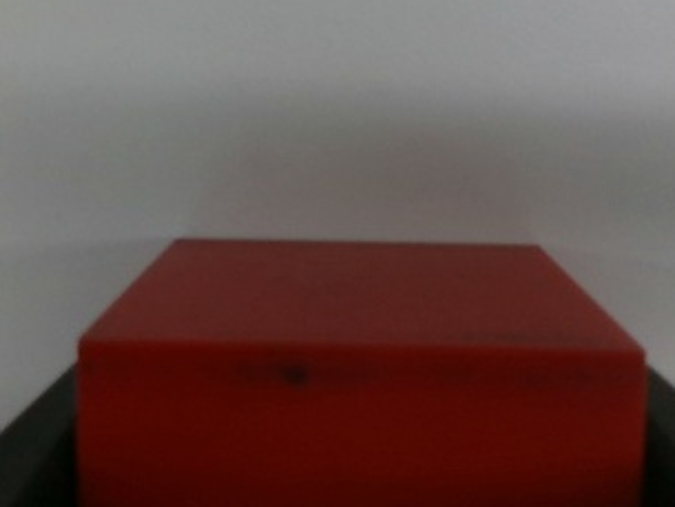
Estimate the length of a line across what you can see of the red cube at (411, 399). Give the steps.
Physical span ≈ 5.6 cm
Edge pixels: (78, 399), (645, 399)
Span in pixels = 645 - 78 = 567 px
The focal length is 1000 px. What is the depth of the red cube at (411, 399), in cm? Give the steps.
Depth = focal length * physical span / span in pixels = 1000 * 5.6 / 567 = 9.9 cm
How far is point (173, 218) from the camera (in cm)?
14.3
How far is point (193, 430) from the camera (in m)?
0.095
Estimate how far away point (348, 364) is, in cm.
9.5
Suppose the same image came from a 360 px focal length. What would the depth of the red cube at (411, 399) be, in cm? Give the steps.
Depth = focal length * physical span / span in pixels = 360 * 5.6 / 567 = 3.6 cm
